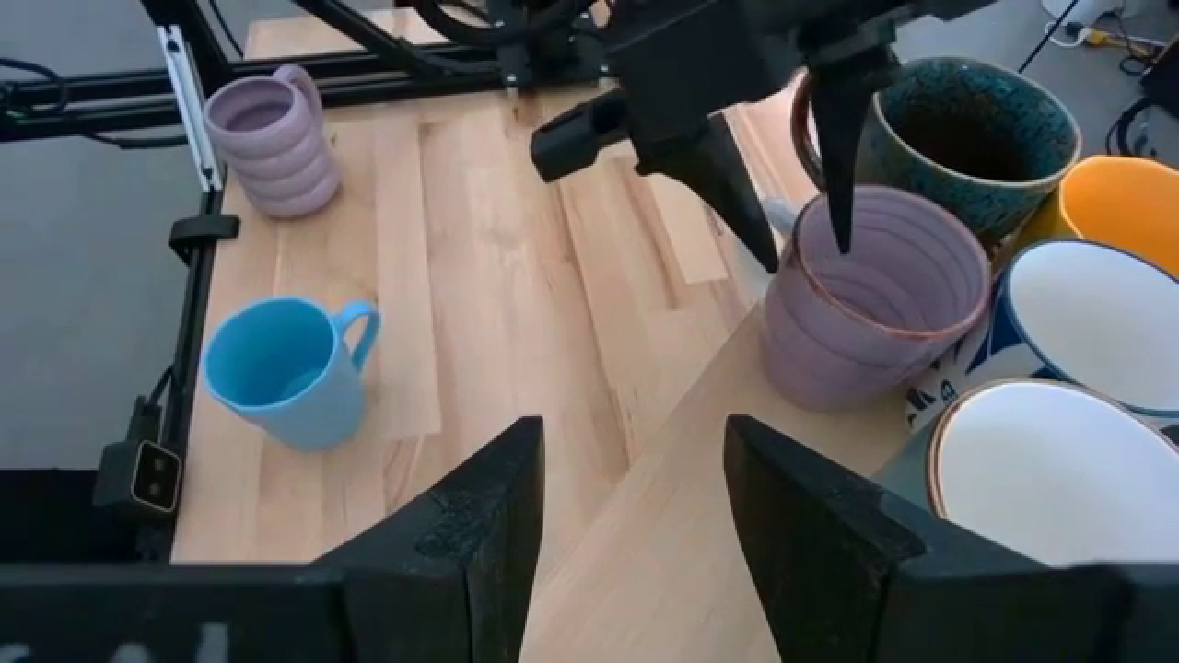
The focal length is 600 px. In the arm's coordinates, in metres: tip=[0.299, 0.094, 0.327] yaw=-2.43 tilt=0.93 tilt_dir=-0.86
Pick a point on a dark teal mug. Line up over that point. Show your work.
Dark teal mug: at (971, 135)
Where the gripper would land: (604, 603)
Offset right in the image ≈ 0.211 m
Offset up in the image ≈ 0.235 m
Image right, in the arm's axes = (cos(yaw), sin(yaw)) = (cos(-2.43), sin(-2.43)) = (-0.757, -0.653)
Image up, in the arm's axes = (-sin(yaw), cos(yaw)) = (0.653, -0.757)
Move = offset right × image right + offset up × image up = 0.211 × (-0.757, -0.653) + 0.235 × (0.653, -0.757) = (-0.006, -0.316) m
Goal = tip + move = (0.299, 0.094) + (-0.006, -0.316) = (0.293, -0.222) m
Distance to move = √((-0.006)² + (-0.316)²) = 0.316 m
Lined up before moving (within 0.02 m)? 0.316 ≥ 0.02, so no
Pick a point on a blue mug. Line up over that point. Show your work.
Blue mug: at (284, 367)
Where the gripper would land: (604, 603)
Offset right in the image ≈ -0.242 m
Offset up in the image ≈ 0.182 m
Image right, in the arm's axes = (cos(yaw), sin(yaw)) = (cos(-2.43), sin(-2.43)) = (-0.757, -0.653)
Image up, in the arm's axes = (-sin(yaw), cos(yaw)) = (0.653, -0.757)
Move = offset right × image right + offset up × image up = -0.242 × (-0.757, -0.653) + 0.182 × (0.653, -0.757) = (0.302, 0.020) m
Goal = tip + move = (0.299, 0.094) + (0.302, 0.020) = (0.601, 0.114) m
Distance to move = √(0.302² + 0.020²) = 0.303 m
Lined up before moving (within 0.02 m)? 0.303 ≥ 0.02, so no
